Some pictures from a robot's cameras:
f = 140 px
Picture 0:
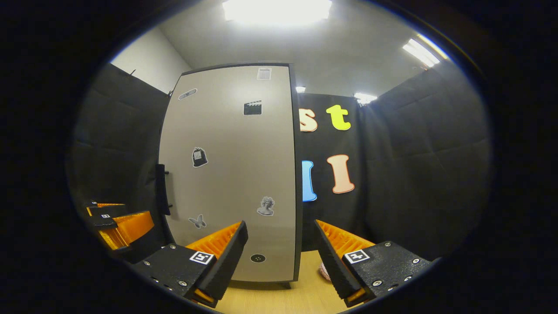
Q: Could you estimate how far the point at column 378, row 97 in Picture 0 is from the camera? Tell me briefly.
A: 849 millimetres.
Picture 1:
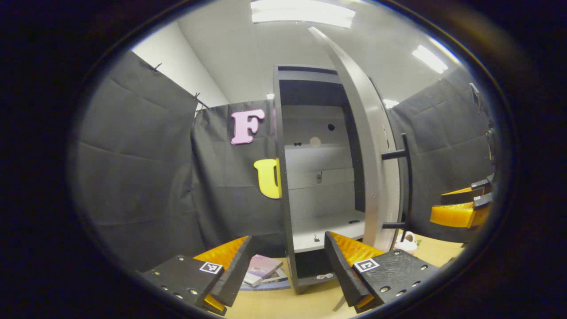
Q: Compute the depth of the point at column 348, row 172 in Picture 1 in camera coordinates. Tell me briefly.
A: 686 millimetres from the camera.
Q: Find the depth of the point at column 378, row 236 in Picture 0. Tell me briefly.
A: Close to 664 millimetres.
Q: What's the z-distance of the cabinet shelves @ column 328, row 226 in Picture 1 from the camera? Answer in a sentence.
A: The camera is 503 millimetres from the cabinet shelves @ column 328, row 226 in Picture 1.
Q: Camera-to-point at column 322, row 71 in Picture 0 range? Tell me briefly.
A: Around 917 millimetres.
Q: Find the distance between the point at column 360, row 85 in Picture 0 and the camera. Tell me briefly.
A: Estimated at 963 millimetres.
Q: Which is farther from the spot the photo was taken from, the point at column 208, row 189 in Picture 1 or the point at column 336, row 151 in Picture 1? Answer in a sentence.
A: It would be the point at column 208, row 189 in Picture 1.
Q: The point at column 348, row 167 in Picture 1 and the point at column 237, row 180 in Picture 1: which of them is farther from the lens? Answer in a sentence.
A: The point at column 237, row 180 in Picture 1 is deeper.
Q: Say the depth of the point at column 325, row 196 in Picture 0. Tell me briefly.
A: Depth: 857 millimetres.
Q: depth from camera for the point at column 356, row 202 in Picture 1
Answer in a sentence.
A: It's roughly 653 millimetres from the lens.
